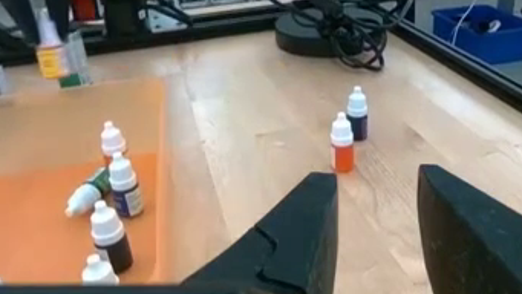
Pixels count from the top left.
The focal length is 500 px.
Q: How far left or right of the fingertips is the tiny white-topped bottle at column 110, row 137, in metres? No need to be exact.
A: left 0.17
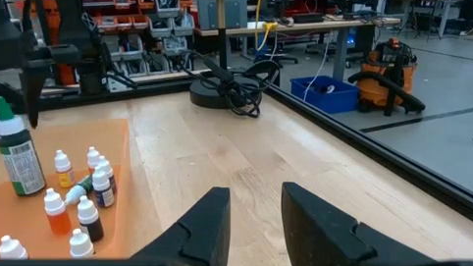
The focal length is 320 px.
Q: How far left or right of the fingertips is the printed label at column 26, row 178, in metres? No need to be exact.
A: left 0.25
